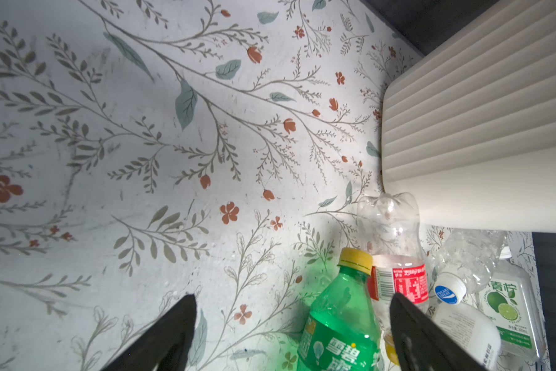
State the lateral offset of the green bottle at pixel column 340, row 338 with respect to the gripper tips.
3.7 centimeters right
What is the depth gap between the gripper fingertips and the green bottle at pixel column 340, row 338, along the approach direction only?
3.0 centimeters
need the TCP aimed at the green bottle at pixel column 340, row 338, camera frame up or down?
Down
